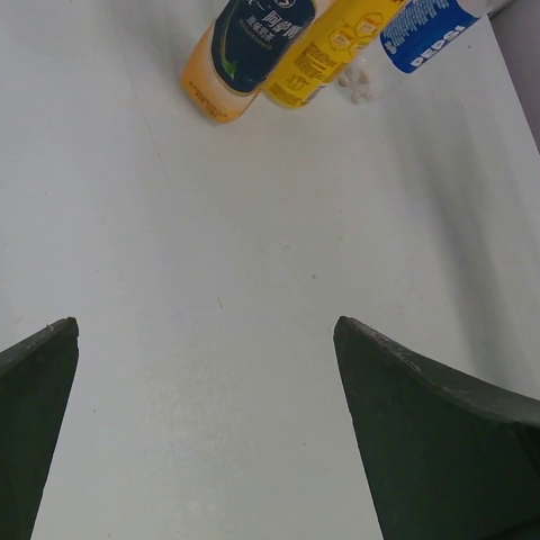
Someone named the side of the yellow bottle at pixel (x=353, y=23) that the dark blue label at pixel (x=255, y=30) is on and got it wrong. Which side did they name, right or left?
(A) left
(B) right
(B) right

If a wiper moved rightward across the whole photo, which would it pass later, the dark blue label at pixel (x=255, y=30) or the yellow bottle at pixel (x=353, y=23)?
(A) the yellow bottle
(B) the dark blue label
(A) the yellow bottle

